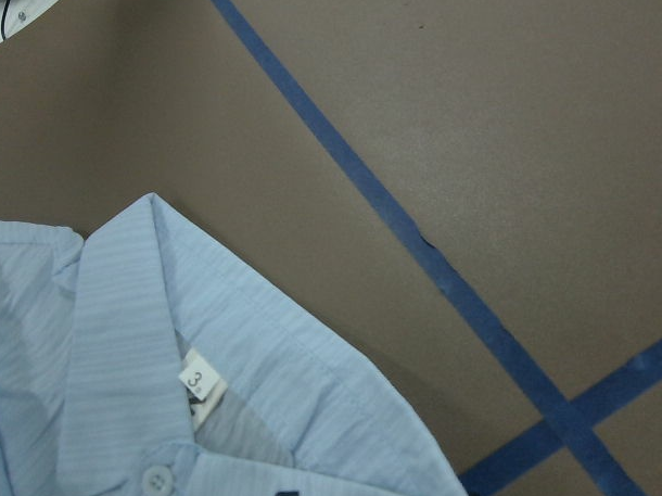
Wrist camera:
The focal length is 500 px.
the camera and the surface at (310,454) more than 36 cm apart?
No

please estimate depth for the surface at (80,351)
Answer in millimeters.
219

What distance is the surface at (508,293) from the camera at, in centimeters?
18.5

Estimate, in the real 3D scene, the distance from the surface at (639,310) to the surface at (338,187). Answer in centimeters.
12.7

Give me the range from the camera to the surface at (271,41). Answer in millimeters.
286

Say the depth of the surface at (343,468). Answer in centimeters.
16.9

